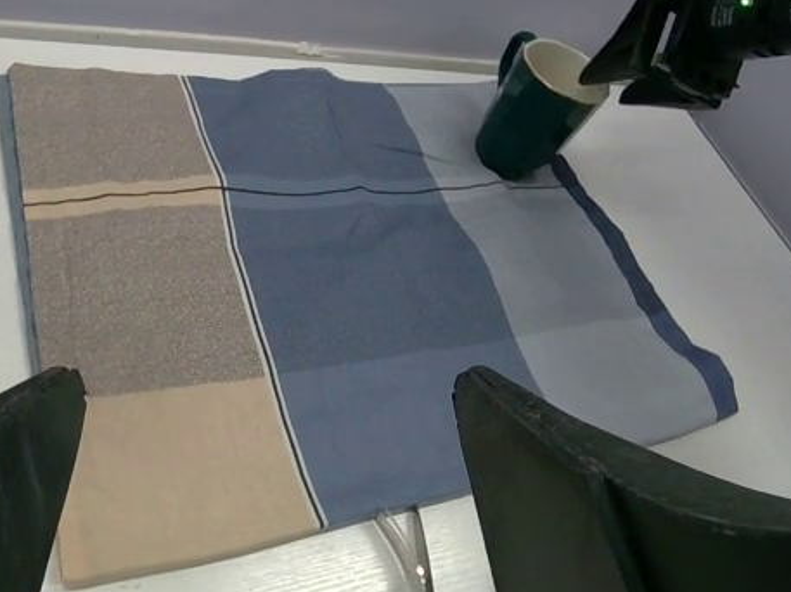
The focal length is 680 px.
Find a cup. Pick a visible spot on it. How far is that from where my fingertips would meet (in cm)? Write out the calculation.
Where the fingertips would meet: pixel (269, 374), depth: about 14.9 cm
Cup: pixel (542, 104), depth: about 57.9 cm
Forward = object depth - fingertip depth = 57.9 - 14.9 = 43.0 cm
Right of the fingertips: about 21.8 cm
Down from the fingertips: about -18.4 cm
Total distance = sqrt(forward^2 + right^2 + down^2) = sqrt(43.0^2 + 21.8^2 + (-18.4)^2) = 51.6 cm
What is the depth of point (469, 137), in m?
0.664
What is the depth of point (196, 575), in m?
0.379
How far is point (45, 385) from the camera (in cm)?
13.0
